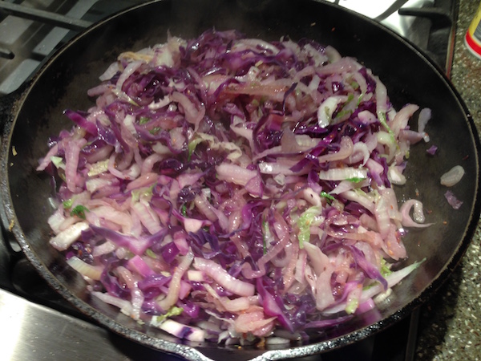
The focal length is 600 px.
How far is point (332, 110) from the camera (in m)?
0.40
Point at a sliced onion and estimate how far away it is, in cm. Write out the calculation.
Position in the image: (85, 268)
Opposite edges: (67, 259), (100, 275)
Span in pixels = sqrt((100 - 67)^2 + (275 - 259)^2) = 37 px
Actual span ≈ 2.2 cm
Distance = focal length * actual span / span in pixels = 600 * 2.2 / 37 = 35.7 cm
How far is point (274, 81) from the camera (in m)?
0.40
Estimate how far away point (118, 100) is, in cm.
40.8
